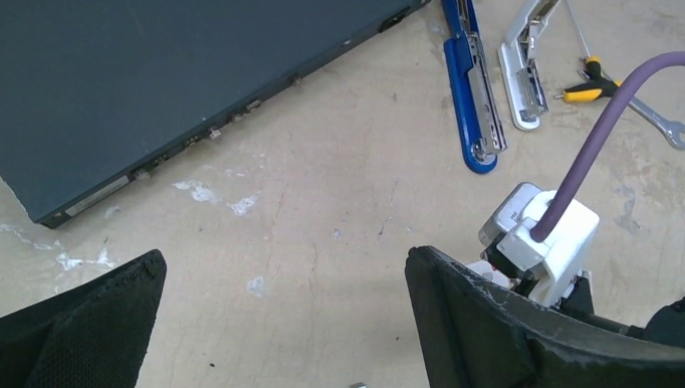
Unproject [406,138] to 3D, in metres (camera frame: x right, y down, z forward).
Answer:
(0.063, -0.056, 0.438)

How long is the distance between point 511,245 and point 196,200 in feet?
0.821

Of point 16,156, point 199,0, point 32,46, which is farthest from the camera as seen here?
point 199,0

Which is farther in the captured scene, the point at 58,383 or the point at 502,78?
the point at 502,78

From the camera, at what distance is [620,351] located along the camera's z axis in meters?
0.067

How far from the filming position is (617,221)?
0.496 m

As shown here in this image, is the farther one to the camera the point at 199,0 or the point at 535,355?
the point at 199,0

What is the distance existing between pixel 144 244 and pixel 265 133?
142 millimetres

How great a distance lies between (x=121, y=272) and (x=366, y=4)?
36.7 cm

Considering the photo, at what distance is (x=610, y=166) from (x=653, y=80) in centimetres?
15.7

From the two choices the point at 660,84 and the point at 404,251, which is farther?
the point at 660,84

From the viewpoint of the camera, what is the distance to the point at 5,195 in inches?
12.45

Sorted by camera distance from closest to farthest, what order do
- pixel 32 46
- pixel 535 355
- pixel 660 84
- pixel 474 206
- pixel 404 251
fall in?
pixel 535 355, pixel 32 46, pixel 404 251, pixel 474 206, pixel 660 84

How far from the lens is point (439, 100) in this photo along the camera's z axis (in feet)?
1.515

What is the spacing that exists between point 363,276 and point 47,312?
0.318m

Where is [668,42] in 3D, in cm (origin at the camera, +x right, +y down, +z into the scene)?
(43.8, -20.4, 59.9)

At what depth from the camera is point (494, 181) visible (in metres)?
0.459

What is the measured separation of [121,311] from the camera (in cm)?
10.7

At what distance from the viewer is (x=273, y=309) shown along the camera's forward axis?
36.0 cm

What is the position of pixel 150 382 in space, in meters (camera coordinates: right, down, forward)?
(-0.146, 0.143, 0.320)

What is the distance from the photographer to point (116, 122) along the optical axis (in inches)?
12.34

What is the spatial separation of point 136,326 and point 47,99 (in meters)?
0.268

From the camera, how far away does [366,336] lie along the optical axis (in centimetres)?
37.9
